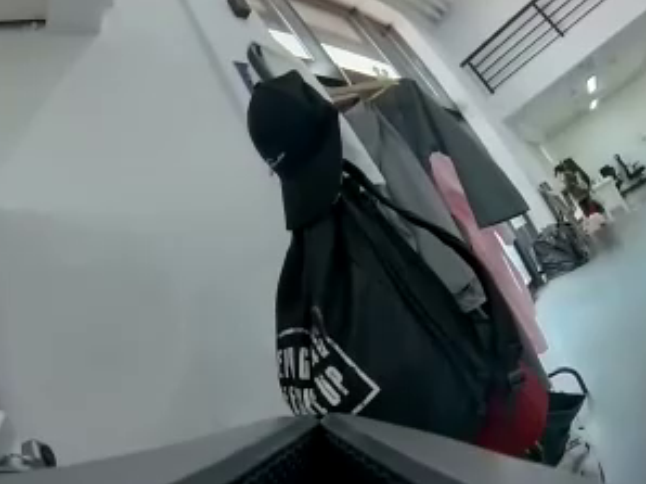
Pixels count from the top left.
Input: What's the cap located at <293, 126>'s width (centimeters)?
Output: 11 centimeters
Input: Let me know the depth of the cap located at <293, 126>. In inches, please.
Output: 17 inches
